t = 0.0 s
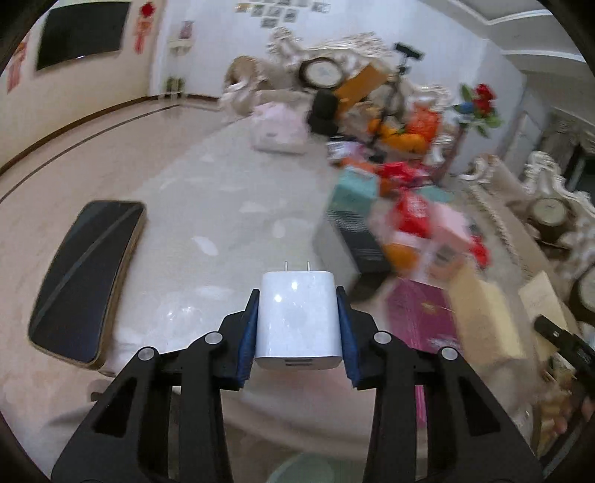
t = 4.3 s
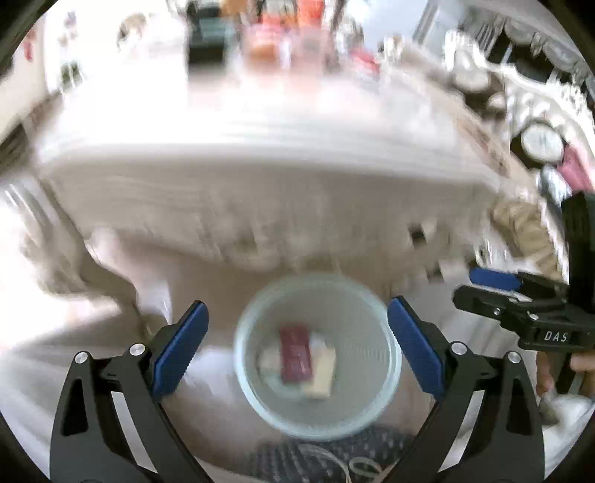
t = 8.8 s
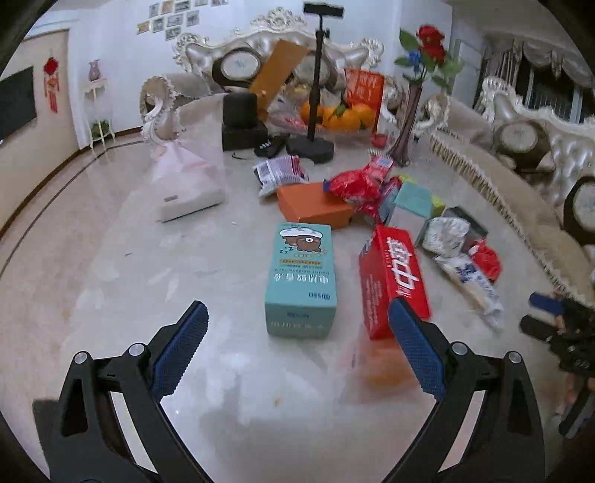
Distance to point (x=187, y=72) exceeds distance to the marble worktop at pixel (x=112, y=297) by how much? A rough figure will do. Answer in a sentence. From the camera, point (x=187, y=72) is more distant than the marble worktop at pixel (x=112, y=297) by 108cm.
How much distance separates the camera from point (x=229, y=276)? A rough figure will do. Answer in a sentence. The depth of point (x=229, y=276) is 21cm.
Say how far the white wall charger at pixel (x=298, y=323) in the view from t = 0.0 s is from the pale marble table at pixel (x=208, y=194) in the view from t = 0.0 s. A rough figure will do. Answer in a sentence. Measured in 3D, the distance from the white wall charger at pixel (x=298, y=323) in the view from t = 0.0 s to the pale marble table at pixel (x=208, y=194) in the view from t = 0.0 s is 20cm.
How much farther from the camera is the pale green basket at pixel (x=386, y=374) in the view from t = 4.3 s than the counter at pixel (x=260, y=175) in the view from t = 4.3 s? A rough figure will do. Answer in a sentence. Compared with the counter at pixel (x=260, y=175) in the view from t = 4.3 s, the pale green basket at pixel (x=386, y=374) in the view from t = 4.3 s is farther from the lens by 16cm.
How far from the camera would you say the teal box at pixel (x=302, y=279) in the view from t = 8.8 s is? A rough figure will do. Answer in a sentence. The teal box at pixel (x=302, y=279) in the view from t = 8.8 s lies at roughly 15cm from the camera.
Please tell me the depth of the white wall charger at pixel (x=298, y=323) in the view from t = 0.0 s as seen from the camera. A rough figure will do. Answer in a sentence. The white wall charger at pixel (x=298, y=323) in the view from t = 0.0 s has a depth from the camera of 9cm.
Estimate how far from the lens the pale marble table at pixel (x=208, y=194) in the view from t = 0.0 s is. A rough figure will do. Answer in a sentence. The range from the camera to the pale marble table at pixel (x=208, y=194) in the view from t = 0.0 s is 24cm.
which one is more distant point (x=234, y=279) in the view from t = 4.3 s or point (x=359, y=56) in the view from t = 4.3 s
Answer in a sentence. Seen from the camera, of point (x=234, y=279) in the view from t = 4.3 s and point (x=359, y=56) in the view from t = 4.3 s the further one is point (x=234, y=279) in the view from t = 4.3 s.
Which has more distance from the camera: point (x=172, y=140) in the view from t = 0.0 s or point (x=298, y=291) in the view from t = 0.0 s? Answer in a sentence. Comparing how far point (x=298, y=291) in the view from t = 0.0 s and point (x=172, y=140) in the view from t = 0.0 s are from the camera, the farther is point (x=172, y=140) in the view from t = 0.0 s.
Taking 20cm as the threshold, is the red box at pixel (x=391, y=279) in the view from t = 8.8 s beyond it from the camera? nope
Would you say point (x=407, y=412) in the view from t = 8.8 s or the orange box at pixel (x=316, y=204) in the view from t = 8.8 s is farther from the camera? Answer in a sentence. Of point (x=407, y=412) in the view from t = 8.8 s and the orange box at pixel (x=316, y=204) in the view from t = 8.8 s, the one sitting further away is the orange box at pixel (x=316, y=204) in the view from t = 8.8 s.
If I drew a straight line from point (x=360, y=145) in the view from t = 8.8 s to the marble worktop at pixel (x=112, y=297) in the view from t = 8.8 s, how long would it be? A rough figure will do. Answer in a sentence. The direct distance between point (x=360, y=145) in the view from t = 8.8 s and the marble worktop at pixel (x=112, y=297) in the view from t = 8.8 s works out to 59cm.
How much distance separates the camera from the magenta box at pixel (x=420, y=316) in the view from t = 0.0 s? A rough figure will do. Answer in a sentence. Along the camera's viewing axis, the magenta box at pixel (x=420, y=316) in the view from t = 0.0 s is 15cm out.
